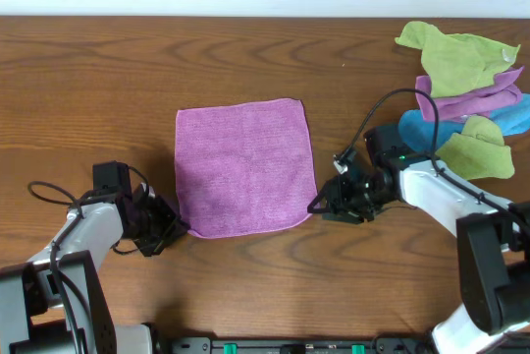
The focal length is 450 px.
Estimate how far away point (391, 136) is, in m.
0.74
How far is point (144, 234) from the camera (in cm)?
77.2
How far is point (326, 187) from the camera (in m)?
0.83
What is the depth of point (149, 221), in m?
0.78
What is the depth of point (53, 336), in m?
0.44
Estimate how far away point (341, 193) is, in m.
0.78
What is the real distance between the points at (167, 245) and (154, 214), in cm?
7.1
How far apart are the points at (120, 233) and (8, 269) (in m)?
0.19
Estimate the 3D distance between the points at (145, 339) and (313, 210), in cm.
36.4
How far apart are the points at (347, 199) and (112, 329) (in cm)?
44.5
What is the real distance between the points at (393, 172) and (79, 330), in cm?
46.5
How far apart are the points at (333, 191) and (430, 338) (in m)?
0.29
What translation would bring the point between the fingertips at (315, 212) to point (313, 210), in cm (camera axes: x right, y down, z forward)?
-0.6, -0.6, -3.1
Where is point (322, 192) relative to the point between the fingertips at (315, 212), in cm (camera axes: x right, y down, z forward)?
1.0, -4.2, -4.1
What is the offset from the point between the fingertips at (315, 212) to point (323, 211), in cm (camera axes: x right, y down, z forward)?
1.0, -0.7, -6.1
